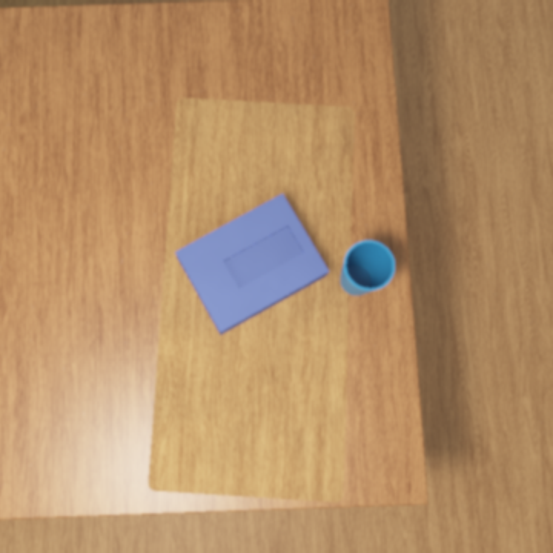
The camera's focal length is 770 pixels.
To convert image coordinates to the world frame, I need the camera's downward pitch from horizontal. Approx. 79°.
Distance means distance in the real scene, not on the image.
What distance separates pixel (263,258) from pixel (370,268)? Approx. 0.158 metres.
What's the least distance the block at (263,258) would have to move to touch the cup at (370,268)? Approx. 0.017 metres.
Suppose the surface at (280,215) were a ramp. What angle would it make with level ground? Approx. 0°.
